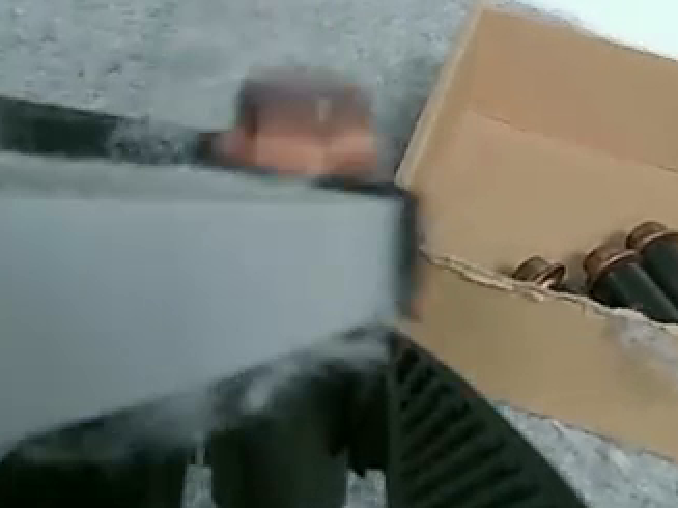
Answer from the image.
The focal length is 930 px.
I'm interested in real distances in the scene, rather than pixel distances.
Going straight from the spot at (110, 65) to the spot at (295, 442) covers 0.29 m.
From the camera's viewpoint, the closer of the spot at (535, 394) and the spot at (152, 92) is the spot at (535, 394).
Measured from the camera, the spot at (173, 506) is 0.10 m away.
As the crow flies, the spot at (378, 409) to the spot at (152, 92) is 0.27 m.
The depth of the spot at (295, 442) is 0.12 m.
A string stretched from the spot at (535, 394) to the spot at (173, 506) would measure 0.18 m.
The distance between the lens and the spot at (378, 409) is 0.12 m.
